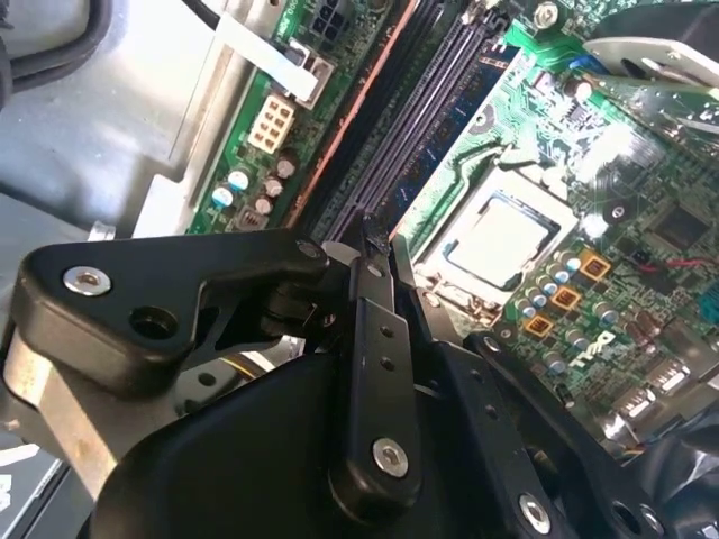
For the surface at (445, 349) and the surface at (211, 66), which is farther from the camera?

surface at (211, 66)

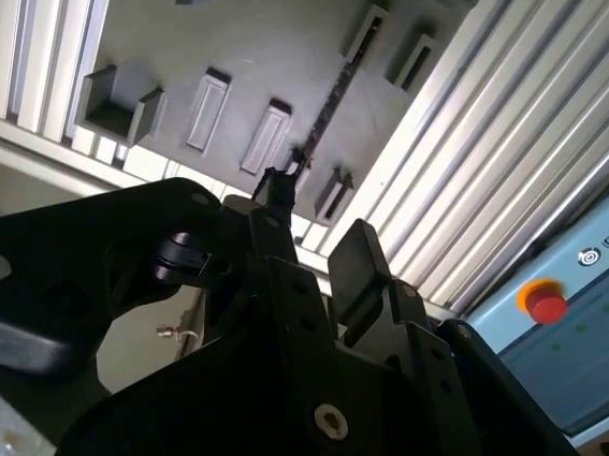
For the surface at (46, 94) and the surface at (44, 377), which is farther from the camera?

surface at (46, 94)

